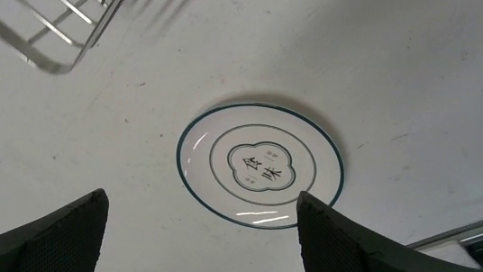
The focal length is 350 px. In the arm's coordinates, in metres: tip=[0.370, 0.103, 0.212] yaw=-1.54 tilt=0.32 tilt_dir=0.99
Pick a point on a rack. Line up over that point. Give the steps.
Rack: pixel (64, 16)
Spot straight below the gripper: (273, 30)
Gap right in the picture ≈ -0.200 m
Gap up in the picture ≈ -0.004 m
Picture right, in the arm's axes = (cos(yaw), sin(yaw)) = (cos(-1.54), sin(-1.54)) = (0.031, -1.000)
Picture up, in the arm's axes = (-sin(yaw), cos(yaw)) = (1.000, 0.031)
Move = gap right * picture right + gap up * picture up = -0.200 * (0.031, -1.000) + (-0.004) * (1.000, 0.031) = (-0.010, 0.200) m
New position = tip + move = (0.370, 0.103) + (-0.010, 0.200) = (0.360, 0.303) m
Distance to move = sqrt((-0.010)^2 + 0.200^2) = 0.200 m
Lined up before the move (within 0.02 m)? 0.200 >= 0.02, so no
